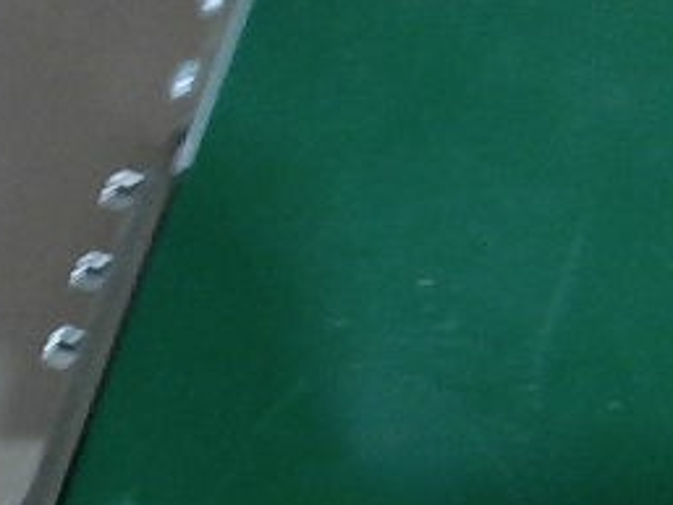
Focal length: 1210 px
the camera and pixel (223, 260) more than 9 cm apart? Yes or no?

yes

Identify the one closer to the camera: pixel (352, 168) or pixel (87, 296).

Looking at pixel (352, 168) and pixel (87, 296), the camera sits closer to pixel (352, 168).

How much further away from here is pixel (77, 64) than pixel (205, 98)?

Pixel (77, 64) is farther from the camera than pixel (205, 98) by 6.5 cm.

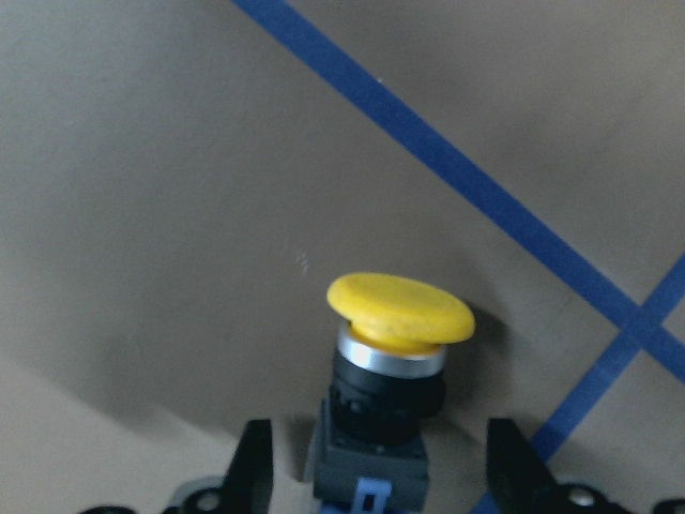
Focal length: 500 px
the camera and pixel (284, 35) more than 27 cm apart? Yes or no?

no

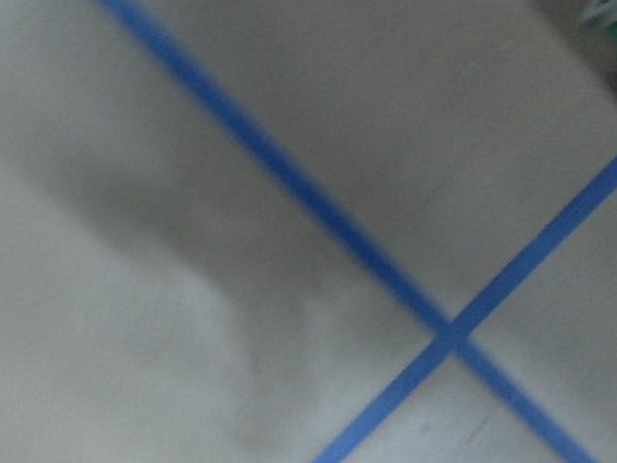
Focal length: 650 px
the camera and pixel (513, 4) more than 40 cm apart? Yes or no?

no

